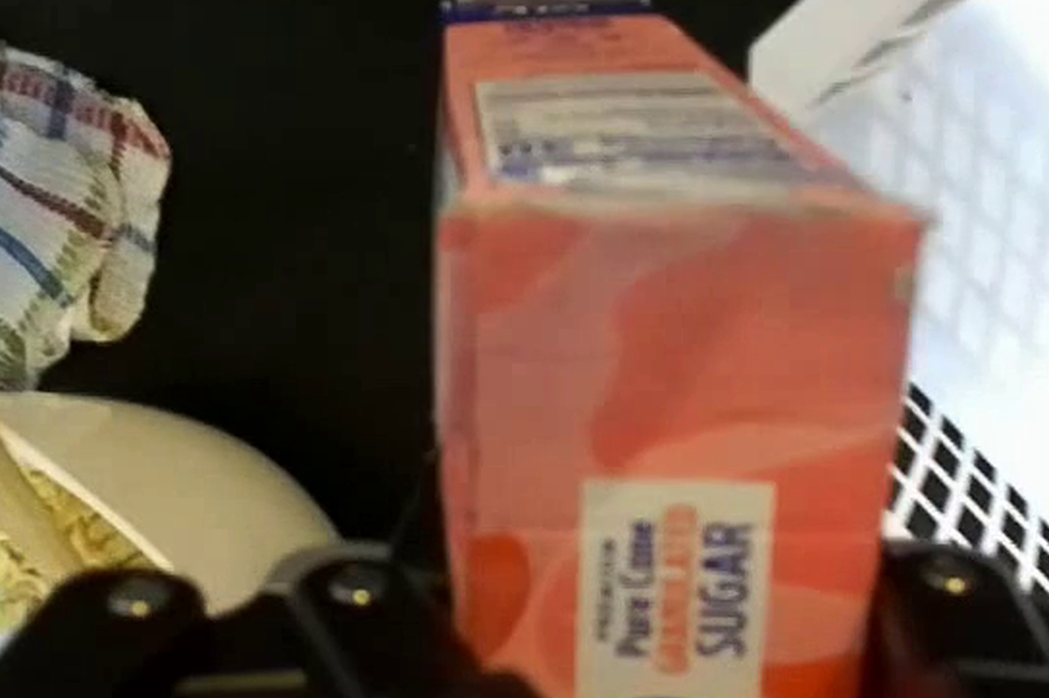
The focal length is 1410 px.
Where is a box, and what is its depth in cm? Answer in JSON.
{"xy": [670, 258], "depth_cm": 12.1}
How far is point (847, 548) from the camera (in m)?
0.131
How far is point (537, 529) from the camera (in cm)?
13.1
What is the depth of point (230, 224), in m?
0.547
